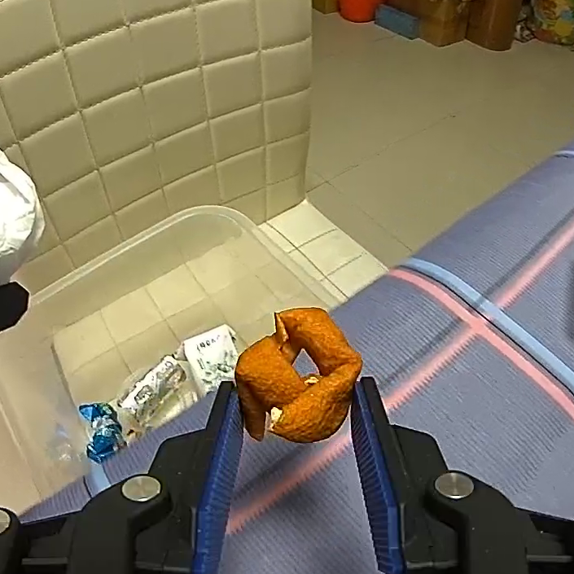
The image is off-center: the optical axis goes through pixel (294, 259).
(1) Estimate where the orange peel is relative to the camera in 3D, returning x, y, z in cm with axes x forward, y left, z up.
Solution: [11.1, 0.3, -3.1]
